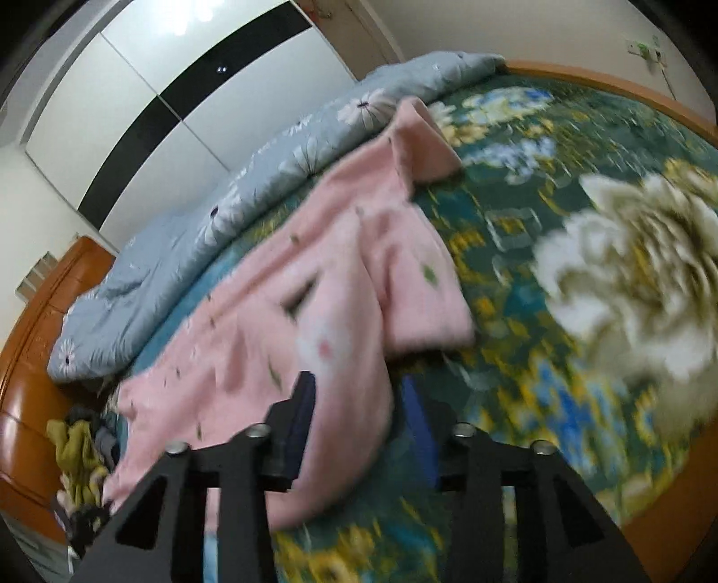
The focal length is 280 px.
In this image, the depth of the surface at (x=569, y=213) is roughly 17.9 cm.
Of the surface at (x=501, y=198) and the surface at (x=551, y=451), nearest the camera position is the surface at (x=551, y=451).
The real-world distance between the surface at (x=551, y=451) and the surface at (x=209, y=164) is approximately 194.9 cm.
The distance between the camera and the surface at (x=436, y=102) comes out to 43.9 cm.
From the lens, the surface at (x=186, y=170) is about 136.4 cm away.
The distance between the lens and the surface at (x=209, y=164) is 141.0 cm.
The distance between the camera and the surface at (x=427, y=272) comes out to 19.8 cm.
